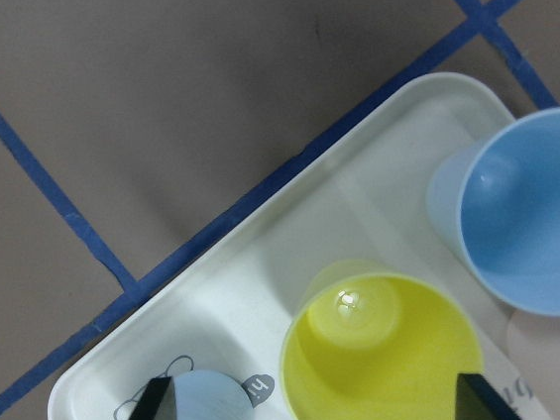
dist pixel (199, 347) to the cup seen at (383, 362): 10 centimetres
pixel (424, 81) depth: 23 centimetres
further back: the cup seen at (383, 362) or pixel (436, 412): the cup seen at (383, 362)
